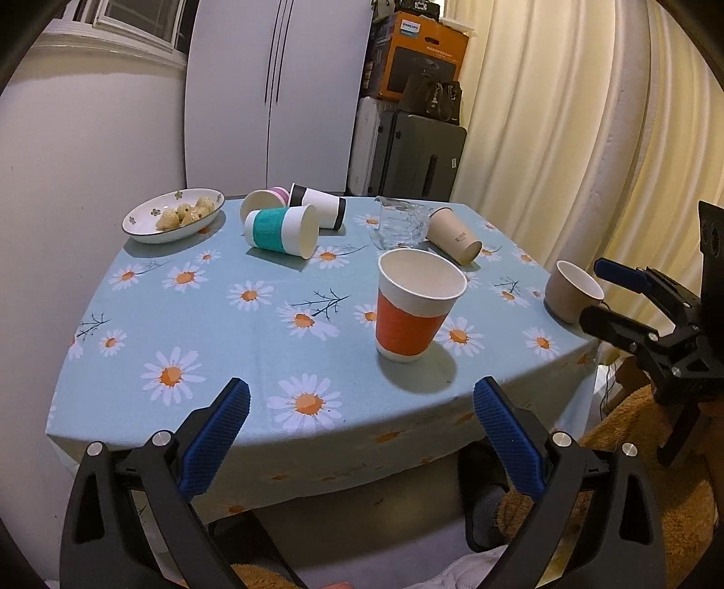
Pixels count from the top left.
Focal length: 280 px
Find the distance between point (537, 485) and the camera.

2.1 in

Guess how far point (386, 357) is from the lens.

10.6 in

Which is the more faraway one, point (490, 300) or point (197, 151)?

Point (197, 151)

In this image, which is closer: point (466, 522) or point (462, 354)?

Point (462, 354)

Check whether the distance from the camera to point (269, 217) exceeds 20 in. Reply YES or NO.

NO

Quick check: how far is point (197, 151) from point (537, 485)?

69.6 in

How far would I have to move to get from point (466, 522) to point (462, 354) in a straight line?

18.5 in

